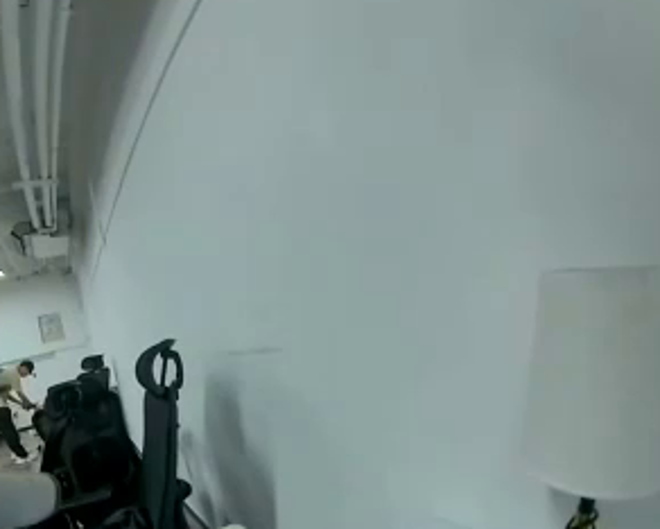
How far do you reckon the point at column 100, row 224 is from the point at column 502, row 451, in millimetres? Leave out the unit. 2987
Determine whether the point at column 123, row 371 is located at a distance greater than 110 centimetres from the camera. yes
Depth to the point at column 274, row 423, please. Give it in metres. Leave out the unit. 0.882
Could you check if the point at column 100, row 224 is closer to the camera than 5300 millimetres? yes
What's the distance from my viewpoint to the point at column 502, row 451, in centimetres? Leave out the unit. 45.3
